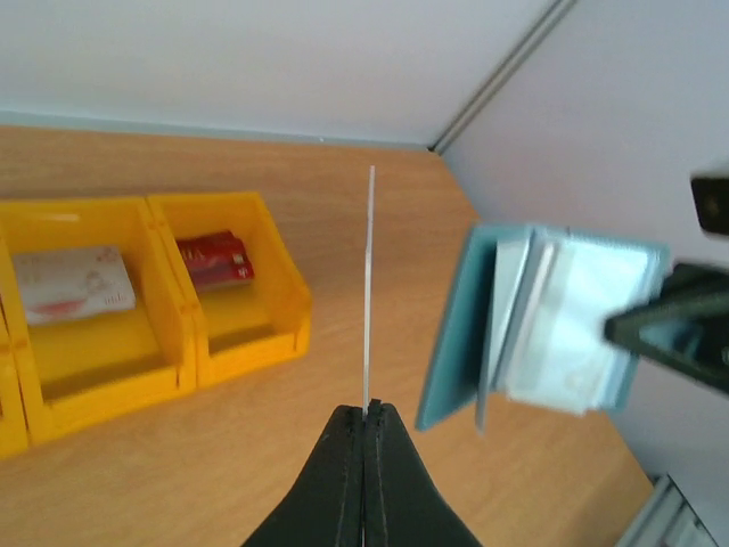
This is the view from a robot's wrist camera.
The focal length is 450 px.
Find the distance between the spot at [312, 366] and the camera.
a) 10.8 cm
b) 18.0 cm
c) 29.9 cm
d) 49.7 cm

d)

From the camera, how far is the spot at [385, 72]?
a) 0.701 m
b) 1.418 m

a)

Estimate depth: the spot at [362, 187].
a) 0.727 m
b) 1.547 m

a)

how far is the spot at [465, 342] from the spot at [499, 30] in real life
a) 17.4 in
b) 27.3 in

b)

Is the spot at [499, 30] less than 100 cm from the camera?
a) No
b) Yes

b)

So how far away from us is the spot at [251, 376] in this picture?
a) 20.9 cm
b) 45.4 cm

b)

